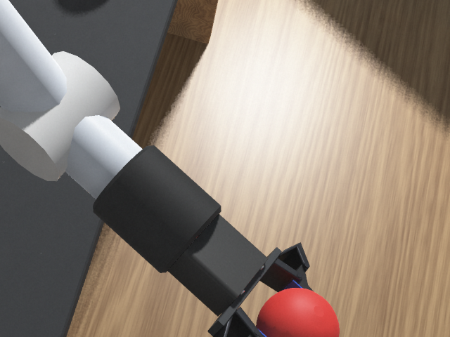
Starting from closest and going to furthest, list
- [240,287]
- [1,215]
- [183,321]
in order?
1. [240,287]
2. [1,215]
3. [183,321]

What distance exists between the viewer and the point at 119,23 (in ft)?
3.218

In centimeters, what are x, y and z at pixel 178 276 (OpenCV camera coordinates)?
(-3.5, 8.2, 72.8)

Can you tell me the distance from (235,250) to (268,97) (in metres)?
1.105

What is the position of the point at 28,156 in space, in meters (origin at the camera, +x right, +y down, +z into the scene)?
(-0.152, -0.009, 0.739)

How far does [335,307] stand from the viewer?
5.434ft

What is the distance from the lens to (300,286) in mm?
760

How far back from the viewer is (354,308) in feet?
5.445

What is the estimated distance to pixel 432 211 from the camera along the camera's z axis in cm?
176.2

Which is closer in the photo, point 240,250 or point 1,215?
point 240,250

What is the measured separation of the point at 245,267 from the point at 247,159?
103.1 cm

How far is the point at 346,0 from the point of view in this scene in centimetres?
194.8

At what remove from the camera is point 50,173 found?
0.737 metres

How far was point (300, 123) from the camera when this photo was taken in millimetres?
1807

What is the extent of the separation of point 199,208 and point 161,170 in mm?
41

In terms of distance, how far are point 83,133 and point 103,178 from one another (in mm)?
37

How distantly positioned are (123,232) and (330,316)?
16.9 centimetres

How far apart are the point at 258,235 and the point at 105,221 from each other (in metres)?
0.978

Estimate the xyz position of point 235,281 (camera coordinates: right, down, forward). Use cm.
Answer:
(0.8, 8.5, 72.0)

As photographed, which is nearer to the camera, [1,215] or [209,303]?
[209,303]

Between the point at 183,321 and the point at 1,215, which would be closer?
the point at 1,215

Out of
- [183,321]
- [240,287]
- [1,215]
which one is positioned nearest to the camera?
[240,287]

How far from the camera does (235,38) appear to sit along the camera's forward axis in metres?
1.872
